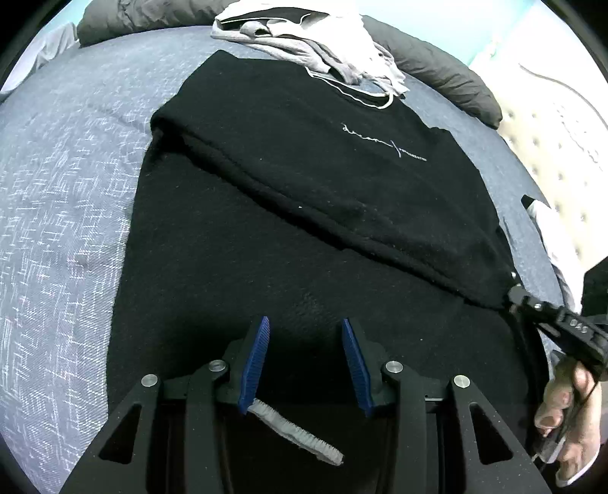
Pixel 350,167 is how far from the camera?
About 0.189 metres from the camera.
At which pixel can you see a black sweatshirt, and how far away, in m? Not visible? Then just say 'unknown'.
304,213, 0.144 metres
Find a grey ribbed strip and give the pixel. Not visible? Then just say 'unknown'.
296,431
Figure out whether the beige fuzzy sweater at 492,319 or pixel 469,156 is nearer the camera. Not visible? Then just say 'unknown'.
unknown
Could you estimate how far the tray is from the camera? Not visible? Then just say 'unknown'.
unknown
